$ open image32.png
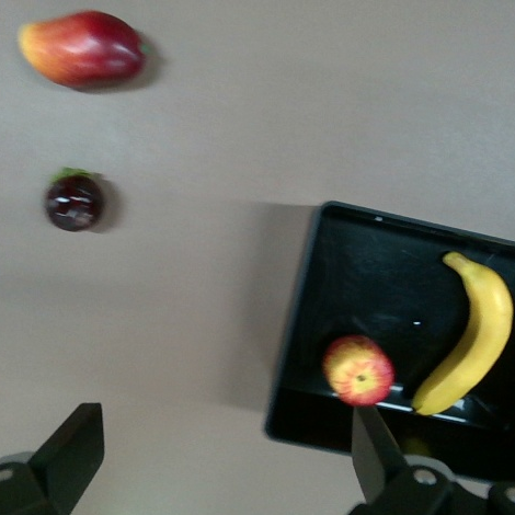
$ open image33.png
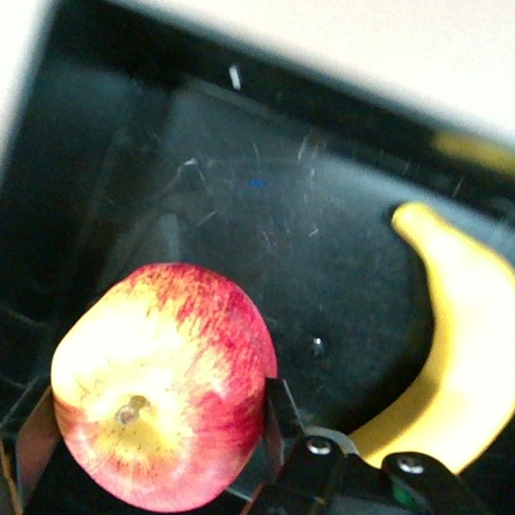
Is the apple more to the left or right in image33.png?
left
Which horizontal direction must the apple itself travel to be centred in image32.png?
left
